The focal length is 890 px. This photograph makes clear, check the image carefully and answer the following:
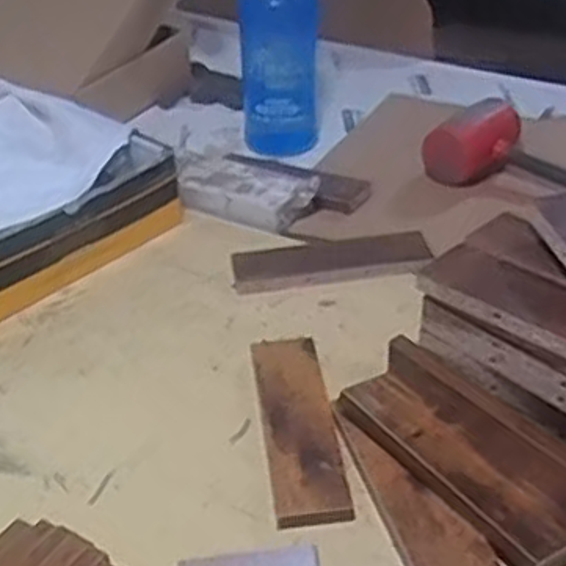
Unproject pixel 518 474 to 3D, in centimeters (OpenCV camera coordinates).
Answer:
(18.1, 14.7, 67.6)

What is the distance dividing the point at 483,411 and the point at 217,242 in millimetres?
430

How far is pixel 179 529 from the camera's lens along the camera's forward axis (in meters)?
0.682

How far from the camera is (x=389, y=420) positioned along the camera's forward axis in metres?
0.724

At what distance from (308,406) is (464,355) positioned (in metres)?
0.147

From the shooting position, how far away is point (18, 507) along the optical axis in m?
0.707

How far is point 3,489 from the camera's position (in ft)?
2.369

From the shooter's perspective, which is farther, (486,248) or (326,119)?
(326,119)

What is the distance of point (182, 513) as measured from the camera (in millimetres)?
696

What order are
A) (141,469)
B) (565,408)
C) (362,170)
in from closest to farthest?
(565,408) < (141,469) < (362,170)

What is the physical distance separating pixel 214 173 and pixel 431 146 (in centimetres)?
30.1

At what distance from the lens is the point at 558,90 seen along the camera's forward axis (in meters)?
1.419

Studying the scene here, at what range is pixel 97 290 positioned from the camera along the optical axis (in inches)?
38.00

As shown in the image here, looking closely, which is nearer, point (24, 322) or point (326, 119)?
point (24, 322)

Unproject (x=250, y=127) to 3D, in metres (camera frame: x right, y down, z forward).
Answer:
(-0.048, -0.225, 1.309)

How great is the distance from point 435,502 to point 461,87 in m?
0.952

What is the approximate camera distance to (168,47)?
1439 millimetres

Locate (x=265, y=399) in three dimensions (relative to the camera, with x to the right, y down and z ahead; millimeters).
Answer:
(-16, 105, 797)

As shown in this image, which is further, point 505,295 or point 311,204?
point 311,204

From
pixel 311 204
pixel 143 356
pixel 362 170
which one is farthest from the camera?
pixel 362 170

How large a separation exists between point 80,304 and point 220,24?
84.4 cm

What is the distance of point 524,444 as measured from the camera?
0.674m

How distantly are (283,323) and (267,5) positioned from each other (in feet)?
1.613
